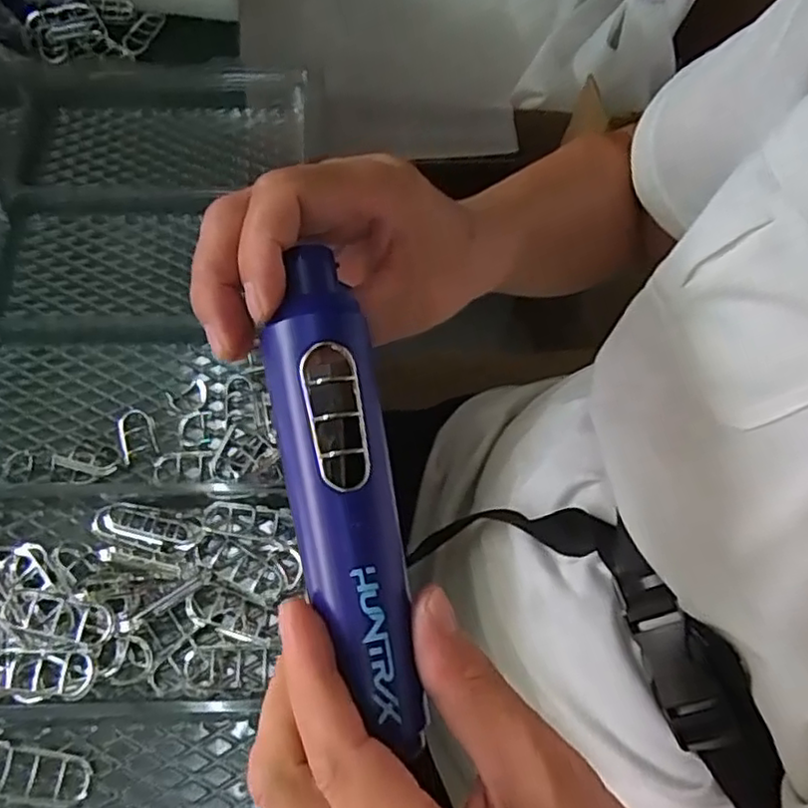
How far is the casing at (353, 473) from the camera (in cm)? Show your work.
Edges: (308, 243), (396, 754)
Actual size ≈ 17.9 cm
Size in pixels = √((396 − 308)² + (754 − 243)²) = 519 px
Focal length ≈ 660 px
Depth = focal length × actual size ÷ size in pixels = 660 × 17.9 ÷ 519 = 22.8 cm
